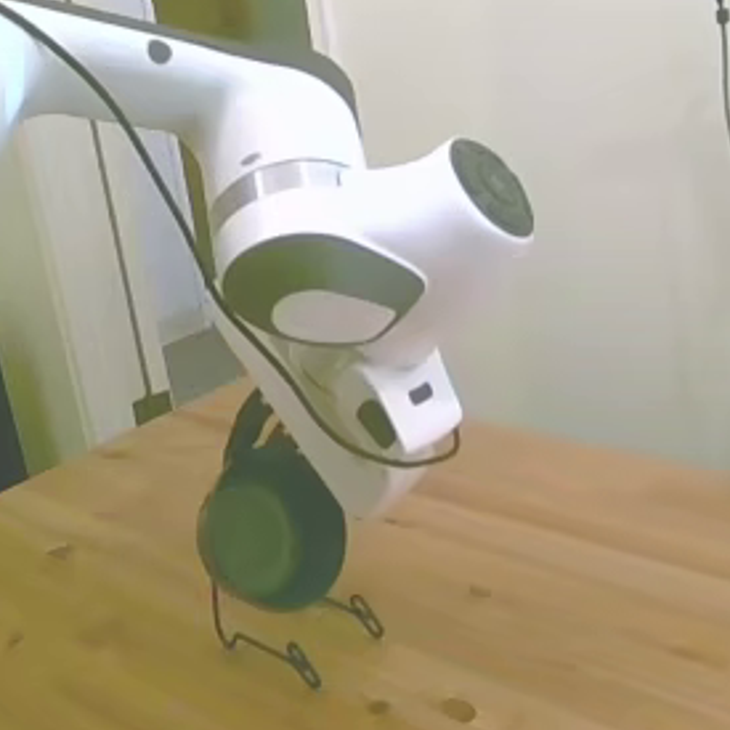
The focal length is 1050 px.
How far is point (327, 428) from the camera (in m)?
0.703
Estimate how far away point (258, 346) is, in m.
0.727
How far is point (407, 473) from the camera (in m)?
0.677
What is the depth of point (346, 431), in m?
0.697
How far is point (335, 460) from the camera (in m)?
0.706
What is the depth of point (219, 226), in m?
0.567
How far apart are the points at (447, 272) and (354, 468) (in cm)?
18.3
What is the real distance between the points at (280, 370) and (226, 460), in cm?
11.6
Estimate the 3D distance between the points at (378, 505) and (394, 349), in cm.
11.9
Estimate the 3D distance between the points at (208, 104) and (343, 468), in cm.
26.1
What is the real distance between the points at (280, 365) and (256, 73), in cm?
21.6
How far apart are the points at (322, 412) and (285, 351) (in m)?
0.049
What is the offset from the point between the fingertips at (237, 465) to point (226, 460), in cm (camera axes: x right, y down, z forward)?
-0.6, -0.6, -1.2
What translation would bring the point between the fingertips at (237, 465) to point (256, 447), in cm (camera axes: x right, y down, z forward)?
2.0, -2.1, -3.7
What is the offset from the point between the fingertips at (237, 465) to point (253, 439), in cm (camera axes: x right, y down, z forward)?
1.8, -2.7, -3.8
